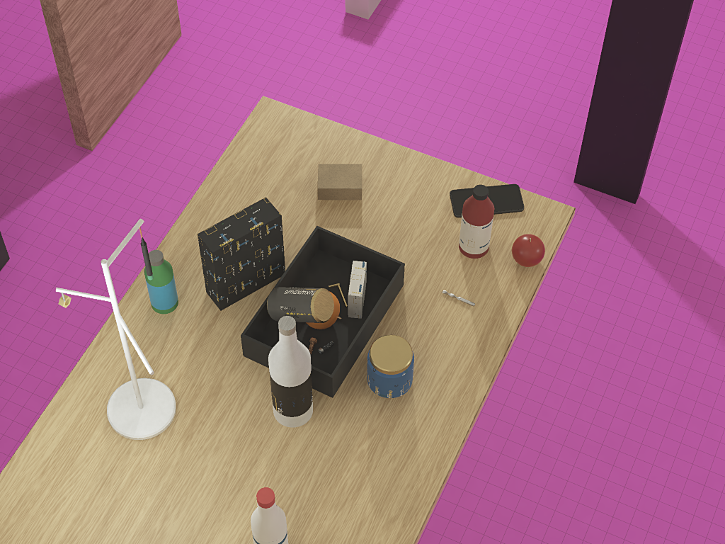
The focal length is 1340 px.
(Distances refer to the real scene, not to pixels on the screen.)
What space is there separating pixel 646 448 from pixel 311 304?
4.324 feet

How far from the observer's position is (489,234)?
8.946 ft

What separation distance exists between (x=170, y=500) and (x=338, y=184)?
2.535 feet

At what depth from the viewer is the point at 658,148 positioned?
13.310ft

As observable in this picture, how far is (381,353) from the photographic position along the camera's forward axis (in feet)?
8.259

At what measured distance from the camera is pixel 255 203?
2598 millimetres

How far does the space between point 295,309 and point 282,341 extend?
21.2 centimetres

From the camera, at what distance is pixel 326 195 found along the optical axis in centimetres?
284.2

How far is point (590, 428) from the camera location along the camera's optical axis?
11.479 feet

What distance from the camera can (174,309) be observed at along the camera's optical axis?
2.688m

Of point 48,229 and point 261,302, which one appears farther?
point 48,229

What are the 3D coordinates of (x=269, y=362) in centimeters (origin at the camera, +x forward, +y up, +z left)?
(240.1, -16.1, 16.6)

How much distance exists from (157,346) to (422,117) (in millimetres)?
1710

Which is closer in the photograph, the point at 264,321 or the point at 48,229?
the point at 264,321

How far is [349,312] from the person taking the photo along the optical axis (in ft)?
8.744

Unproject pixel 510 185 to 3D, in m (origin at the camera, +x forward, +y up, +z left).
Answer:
(2.873, 0.186, -0.316)

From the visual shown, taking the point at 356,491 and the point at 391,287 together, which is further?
the point at 391,287
